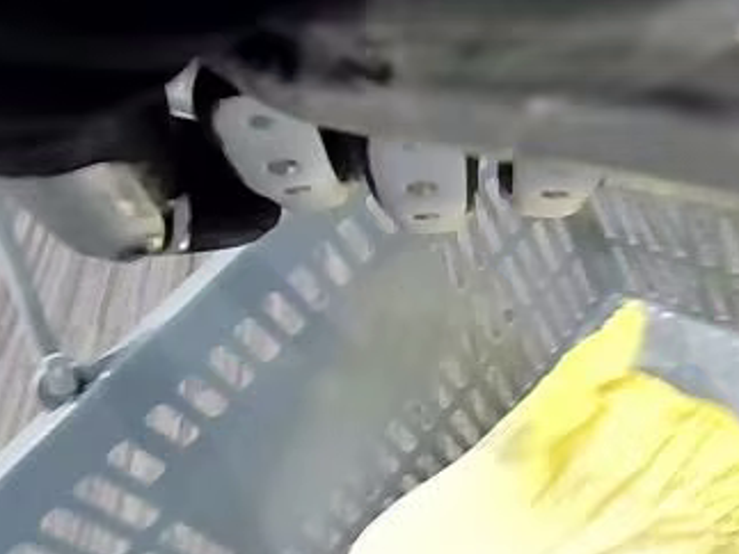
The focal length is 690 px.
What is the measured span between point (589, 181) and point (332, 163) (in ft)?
0.113

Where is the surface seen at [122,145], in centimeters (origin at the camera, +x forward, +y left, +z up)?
(8.2, 2.9, 1.5)

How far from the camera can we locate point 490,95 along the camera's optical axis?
5.4 centimetres

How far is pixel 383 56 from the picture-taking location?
0.060 metres

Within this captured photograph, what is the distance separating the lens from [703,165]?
0.155ft

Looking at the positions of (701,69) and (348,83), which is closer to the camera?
(701,69)

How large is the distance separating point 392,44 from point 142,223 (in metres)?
0.047

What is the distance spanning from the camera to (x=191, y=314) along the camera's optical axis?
8.59 inches

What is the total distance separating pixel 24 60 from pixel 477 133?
0.040m

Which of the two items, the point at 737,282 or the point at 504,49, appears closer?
the point at 504,49

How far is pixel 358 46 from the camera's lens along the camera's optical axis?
6.2cm

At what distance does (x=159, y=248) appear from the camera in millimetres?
97

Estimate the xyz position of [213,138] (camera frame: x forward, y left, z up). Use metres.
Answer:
(0.088, 0.019, 0.017)

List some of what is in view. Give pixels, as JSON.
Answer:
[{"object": "cabbage", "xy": [591, 523]}]

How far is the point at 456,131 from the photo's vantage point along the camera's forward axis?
2.36 inches

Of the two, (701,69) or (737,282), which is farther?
(737,282)

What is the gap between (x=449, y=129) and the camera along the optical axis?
0.197 ft

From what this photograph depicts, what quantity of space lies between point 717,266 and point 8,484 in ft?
0.818
